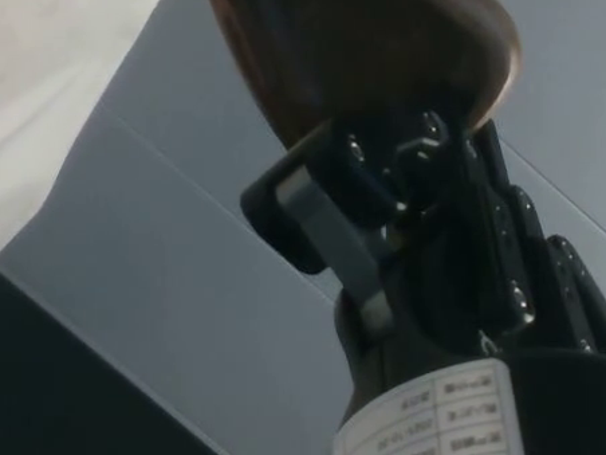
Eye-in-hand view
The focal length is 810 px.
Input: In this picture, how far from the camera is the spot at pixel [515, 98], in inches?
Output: 45.1 in.
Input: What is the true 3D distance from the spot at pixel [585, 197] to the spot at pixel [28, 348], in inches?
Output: 38.2 in.
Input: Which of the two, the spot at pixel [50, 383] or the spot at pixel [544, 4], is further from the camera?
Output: The spot at pixel [50, 383].
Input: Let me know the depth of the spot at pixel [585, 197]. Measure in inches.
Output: 45.4 in.
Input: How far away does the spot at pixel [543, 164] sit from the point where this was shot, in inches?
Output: 45.7 in.
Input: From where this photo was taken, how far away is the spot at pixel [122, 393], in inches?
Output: 58.0 in.
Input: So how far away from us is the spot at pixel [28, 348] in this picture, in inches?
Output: 57.6 in.
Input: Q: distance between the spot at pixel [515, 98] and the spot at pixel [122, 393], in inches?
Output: 33.5 in.
